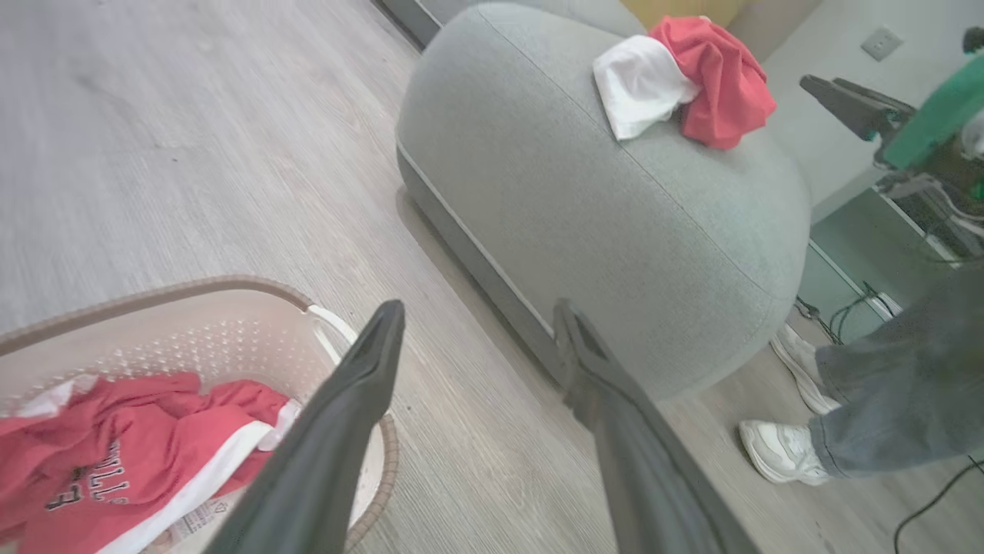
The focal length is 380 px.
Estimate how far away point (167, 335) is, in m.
0.306
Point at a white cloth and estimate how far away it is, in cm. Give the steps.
Position in the image: (643, 85)
Edge pixels: (619, 42), (661, 120)
Span in pixels = sqrt((661 - 619)^2 + (120 - 42)^2) = 89 px
Physical span: about 9.9 cm
Depth = focal length * physical span / span in pixels = 380 * 9.9 / 89 = 42.3 cm
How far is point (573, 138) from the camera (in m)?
0.429
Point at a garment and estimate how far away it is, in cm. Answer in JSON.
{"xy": [903, 378], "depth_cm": 64.0}
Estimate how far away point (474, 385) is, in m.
0.546
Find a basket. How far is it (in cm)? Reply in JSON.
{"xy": [227, 328], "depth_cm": 34.2}
